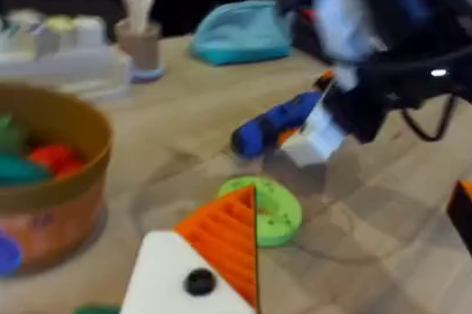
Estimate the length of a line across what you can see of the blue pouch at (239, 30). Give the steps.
Real span ≈ 9.8 cm
Endpoints: (237, 2), (242, 62)
Apparent span = √((242 − 237)² + (62 − 2)²) = 60 px
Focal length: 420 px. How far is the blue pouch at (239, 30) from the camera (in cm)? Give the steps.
Depth = focal length × real span ÷ apparent span = 420 × 9.8 ÷ 60 = 68.6 cm
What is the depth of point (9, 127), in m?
0.341
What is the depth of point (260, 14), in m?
0.749
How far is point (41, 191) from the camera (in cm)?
26.0
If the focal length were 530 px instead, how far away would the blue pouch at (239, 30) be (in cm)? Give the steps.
Depth = focal length × real span ÷ apparent span = 530 × 9.8 ÷ 60 = 86.6 cm
